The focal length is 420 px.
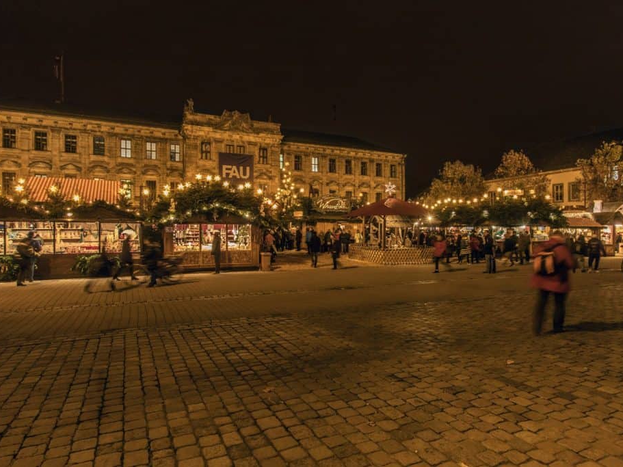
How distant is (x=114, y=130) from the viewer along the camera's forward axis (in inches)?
1574

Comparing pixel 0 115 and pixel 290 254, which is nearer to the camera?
pixel 290 254

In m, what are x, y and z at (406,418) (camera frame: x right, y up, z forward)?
(0.88, -1.71, 3.87)

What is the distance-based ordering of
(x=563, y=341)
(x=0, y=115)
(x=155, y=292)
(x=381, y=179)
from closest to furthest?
(x=563, y=341)
(x=155, y=292)
(x=0, y=115)
(x=381, y=179)

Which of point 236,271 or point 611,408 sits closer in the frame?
point 611,408

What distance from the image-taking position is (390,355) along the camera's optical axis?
5824 mm

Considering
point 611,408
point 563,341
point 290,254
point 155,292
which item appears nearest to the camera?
point 611,408

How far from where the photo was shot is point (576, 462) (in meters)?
3.08

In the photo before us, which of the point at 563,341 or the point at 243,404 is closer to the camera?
the point at 243,404

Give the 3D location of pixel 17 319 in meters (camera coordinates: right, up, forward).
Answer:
(-6.03, -1.77, 8.77)

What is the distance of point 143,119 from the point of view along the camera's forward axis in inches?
1710

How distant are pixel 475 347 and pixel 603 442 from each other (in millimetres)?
2781

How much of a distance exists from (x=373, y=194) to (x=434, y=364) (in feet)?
153

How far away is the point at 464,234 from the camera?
2986 cm

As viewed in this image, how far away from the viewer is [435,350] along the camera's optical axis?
6069 millimetres

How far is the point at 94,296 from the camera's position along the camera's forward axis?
1193 centimetres

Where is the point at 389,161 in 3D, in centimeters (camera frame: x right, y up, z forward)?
(975, 897, 5248)

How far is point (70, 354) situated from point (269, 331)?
3026 millimetres

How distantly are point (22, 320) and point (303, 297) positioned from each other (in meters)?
6.28

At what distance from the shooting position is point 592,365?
5.29 metres

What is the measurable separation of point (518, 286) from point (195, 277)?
1162 centimetres

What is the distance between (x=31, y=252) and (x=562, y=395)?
15.8 m

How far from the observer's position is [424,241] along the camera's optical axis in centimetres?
2999
